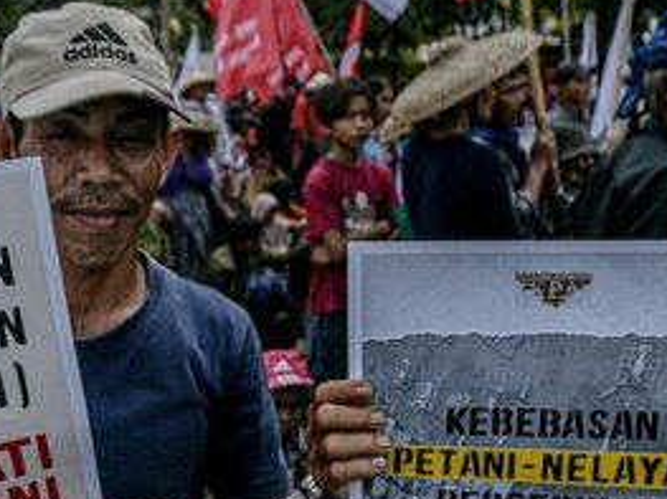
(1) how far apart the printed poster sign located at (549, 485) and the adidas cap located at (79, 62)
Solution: Roughly 63.1cm.
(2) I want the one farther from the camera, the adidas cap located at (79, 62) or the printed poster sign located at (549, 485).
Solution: I think the adidas cap.
